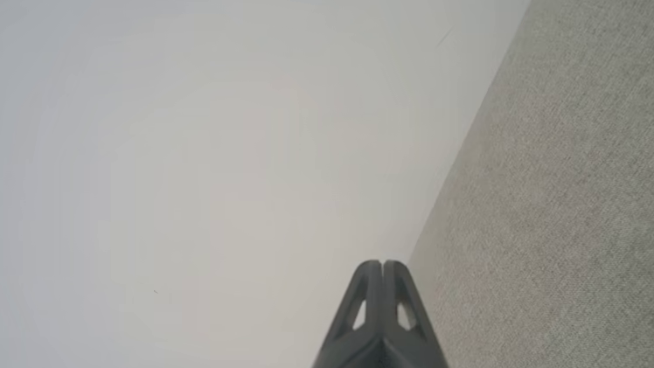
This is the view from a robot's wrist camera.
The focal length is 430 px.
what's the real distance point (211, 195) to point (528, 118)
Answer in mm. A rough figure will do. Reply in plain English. The actual distance between point (211, 195) and point (528, 118) is close to 463 millimetres.
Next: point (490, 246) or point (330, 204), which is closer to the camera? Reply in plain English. Looking at point (490, 246) and point (330, 204), what sits nearer the lens is point (490, 246).
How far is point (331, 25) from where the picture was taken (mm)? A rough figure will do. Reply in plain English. Seen from the camera, point (331, 25) lies at a depth of 545 millimetres.
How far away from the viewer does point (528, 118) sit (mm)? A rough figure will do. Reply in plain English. The estimated depth of point (528, 118) from the camera is 274 millimetres.
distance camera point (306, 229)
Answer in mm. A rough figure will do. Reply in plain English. Measured from the camera, point (306, 229) is 653 millimetres away.
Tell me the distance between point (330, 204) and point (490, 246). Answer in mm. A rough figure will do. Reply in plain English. Between point (330, 204) and point (490, 246), the distance is 380 millimetres.
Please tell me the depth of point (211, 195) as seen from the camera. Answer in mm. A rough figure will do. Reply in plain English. In this image, the depth of point (211, 195) is roughly 628 millimetres.
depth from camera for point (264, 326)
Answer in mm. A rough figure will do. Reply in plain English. Looking through the camera, point (264, 326) is about 672 millimetres away.
